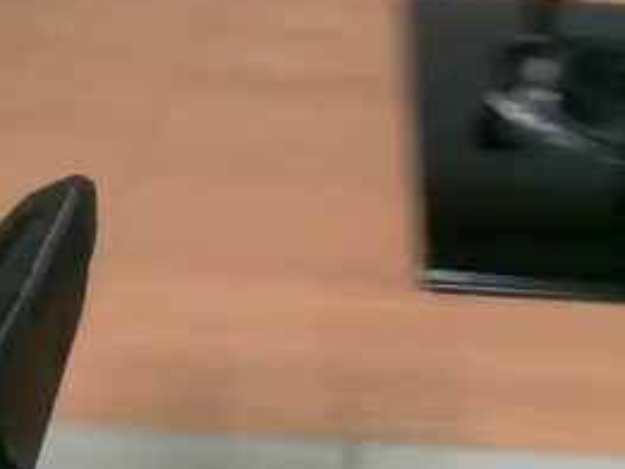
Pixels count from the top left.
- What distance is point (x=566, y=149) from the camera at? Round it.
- ~56 centimetres
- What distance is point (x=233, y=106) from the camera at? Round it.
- ~59 centimetres
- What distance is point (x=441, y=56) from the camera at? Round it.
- ~65 centimetres
